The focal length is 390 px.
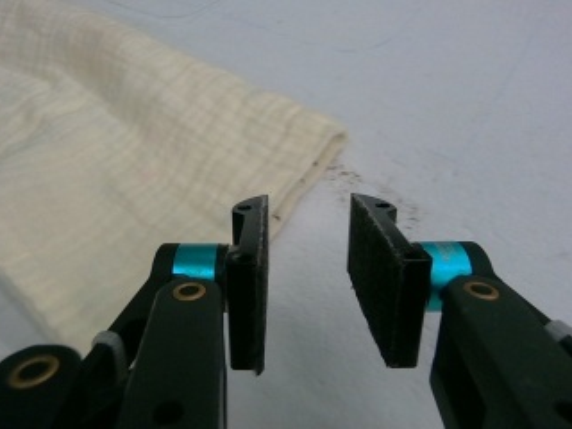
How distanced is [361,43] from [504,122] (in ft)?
0.323

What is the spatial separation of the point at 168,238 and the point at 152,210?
19mm

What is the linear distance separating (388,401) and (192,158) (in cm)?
13.5

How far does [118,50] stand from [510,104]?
0.230m

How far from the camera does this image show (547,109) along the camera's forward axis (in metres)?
0.203

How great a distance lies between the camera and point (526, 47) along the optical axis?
23.5 cm

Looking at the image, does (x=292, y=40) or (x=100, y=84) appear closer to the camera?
(x=100, y=84)

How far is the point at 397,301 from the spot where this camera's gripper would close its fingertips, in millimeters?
44

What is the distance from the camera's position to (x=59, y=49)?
248 mm

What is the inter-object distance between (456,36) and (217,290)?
24.6 cm

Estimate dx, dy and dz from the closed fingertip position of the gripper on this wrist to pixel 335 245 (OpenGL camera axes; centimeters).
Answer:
(1.6, -0.6, -4.6)

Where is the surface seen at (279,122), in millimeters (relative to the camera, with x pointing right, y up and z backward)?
(-4, 48, -204)

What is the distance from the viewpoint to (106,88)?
22.8 cm

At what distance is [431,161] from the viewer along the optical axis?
0.604 ft

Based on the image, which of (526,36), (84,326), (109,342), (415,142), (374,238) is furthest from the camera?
(526,36)

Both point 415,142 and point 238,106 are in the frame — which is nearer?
point 415,142

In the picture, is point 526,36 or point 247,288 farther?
point 526,36

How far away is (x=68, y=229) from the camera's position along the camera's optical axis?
0.551 ft

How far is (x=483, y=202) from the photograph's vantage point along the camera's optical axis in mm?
169

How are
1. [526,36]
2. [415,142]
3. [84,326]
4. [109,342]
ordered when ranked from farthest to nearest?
[526,36], [415,142], [84,326], [109,342]

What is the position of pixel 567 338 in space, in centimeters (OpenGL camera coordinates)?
(4.6, -2.0, -6.5)

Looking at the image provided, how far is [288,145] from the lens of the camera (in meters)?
0.194

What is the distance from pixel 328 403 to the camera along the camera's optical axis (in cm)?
12.5

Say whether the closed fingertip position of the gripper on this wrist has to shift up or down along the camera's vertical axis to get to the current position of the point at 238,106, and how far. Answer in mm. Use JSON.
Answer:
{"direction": "up", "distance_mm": 66}

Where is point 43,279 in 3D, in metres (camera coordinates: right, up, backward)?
(-0.099, -0.027, -0.154)

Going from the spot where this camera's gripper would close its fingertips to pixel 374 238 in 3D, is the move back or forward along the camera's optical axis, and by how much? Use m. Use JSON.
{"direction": "back", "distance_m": 0.028}

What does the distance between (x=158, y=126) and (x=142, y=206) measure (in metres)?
0.054
